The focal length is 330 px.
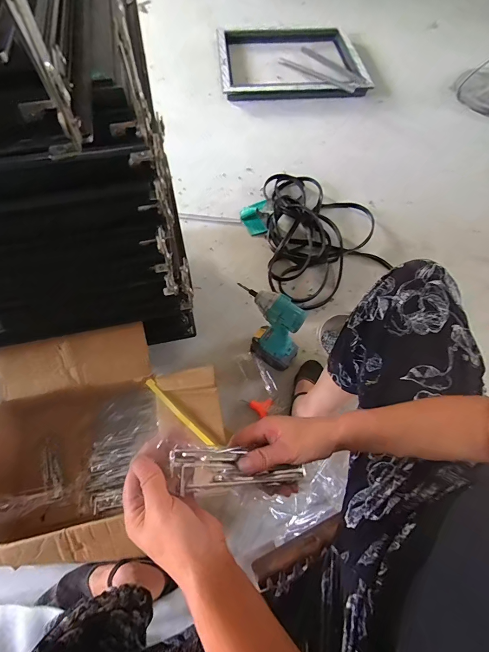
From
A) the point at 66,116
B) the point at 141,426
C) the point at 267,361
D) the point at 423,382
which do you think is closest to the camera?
the point at 66,116

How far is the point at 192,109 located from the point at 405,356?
163.4cm

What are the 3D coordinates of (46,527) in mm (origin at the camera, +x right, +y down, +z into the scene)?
(-445, 452, 724)

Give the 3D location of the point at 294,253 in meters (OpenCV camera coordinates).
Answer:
(0.172, -0.254, 1.144)

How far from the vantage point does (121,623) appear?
43.2cm

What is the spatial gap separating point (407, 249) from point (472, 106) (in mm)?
965

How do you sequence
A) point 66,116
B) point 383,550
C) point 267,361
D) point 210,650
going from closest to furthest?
point 66,116
point 210,650
point 383,550
point 267,361

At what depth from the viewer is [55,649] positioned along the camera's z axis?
1.117 ft

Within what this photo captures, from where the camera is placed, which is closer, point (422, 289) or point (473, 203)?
point (422, 289)

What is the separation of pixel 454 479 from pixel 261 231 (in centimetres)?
97.7

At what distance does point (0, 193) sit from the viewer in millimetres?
432

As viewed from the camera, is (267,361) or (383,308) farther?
(267,361)

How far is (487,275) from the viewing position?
44.27 inches

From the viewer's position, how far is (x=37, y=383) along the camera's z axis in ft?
2.41

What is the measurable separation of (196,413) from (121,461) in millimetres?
246

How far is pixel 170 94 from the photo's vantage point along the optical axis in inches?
63.32

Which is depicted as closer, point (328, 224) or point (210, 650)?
point (210, 650)

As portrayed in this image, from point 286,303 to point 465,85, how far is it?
1.64 m

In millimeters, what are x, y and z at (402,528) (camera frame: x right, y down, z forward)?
(184, 236, 391)

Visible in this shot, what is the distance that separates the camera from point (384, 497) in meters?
0.46

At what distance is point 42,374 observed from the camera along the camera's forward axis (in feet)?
2.42

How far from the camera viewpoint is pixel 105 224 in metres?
0.50

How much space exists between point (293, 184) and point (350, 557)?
4.030ft
